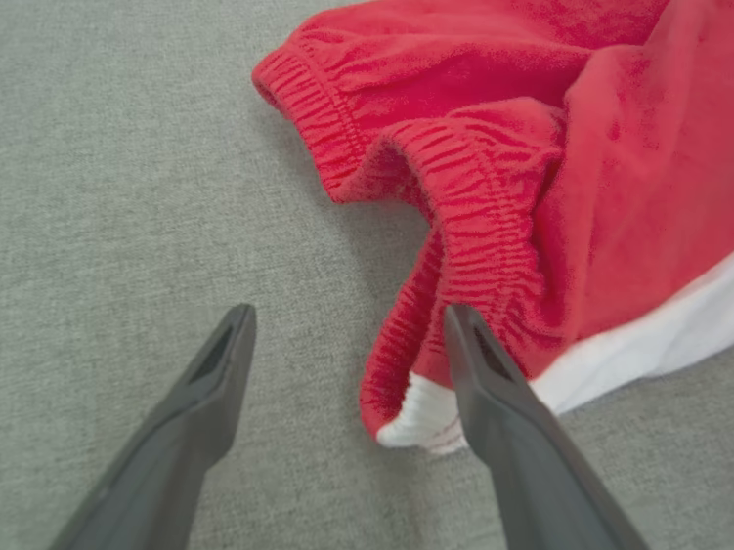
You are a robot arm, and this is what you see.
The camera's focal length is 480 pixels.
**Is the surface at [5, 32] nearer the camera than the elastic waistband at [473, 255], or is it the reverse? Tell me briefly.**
Should be the elastic waistband at [473, 255].

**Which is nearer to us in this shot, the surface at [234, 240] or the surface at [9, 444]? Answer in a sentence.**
The surface at [9, 444] is closer.

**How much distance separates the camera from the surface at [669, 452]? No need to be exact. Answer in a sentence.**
It's 13 cm away.

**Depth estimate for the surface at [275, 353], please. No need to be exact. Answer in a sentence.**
The camera is 13 cm from the surface at [275, 353].

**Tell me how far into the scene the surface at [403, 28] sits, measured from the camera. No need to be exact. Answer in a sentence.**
I'd estimate 18 cm.

